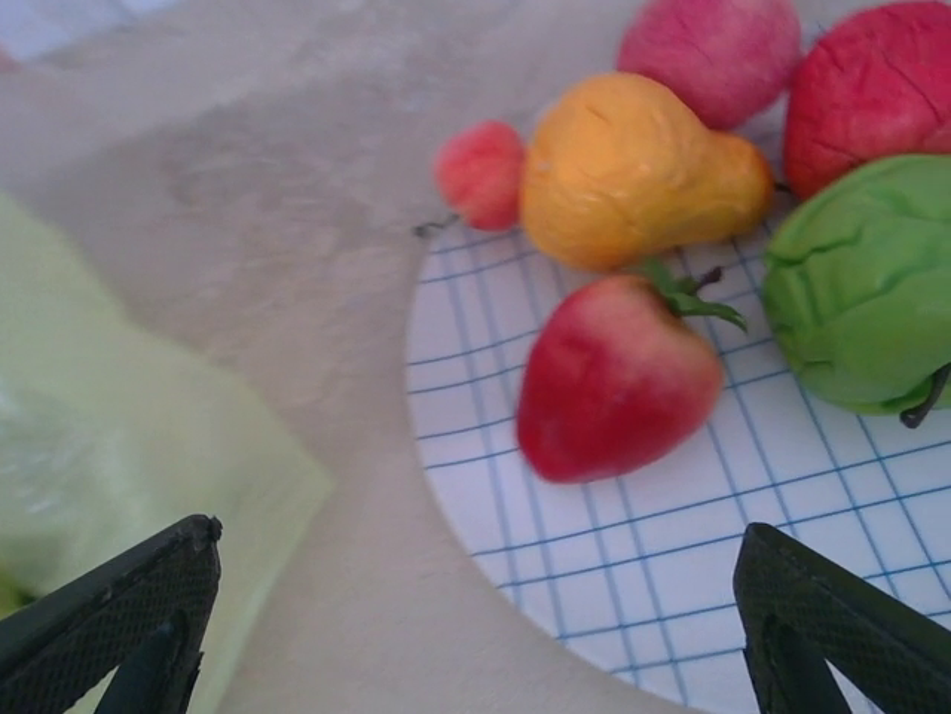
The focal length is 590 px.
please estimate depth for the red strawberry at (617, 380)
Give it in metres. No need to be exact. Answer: 0.17 m
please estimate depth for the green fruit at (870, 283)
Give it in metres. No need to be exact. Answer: 0.14 m
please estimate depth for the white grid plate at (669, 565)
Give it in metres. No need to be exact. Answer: 0.19 m
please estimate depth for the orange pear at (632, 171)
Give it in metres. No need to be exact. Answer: 0.18 m
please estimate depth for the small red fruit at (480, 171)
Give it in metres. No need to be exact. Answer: 0.22 m
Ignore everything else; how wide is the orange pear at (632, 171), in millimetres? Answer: 75 mm
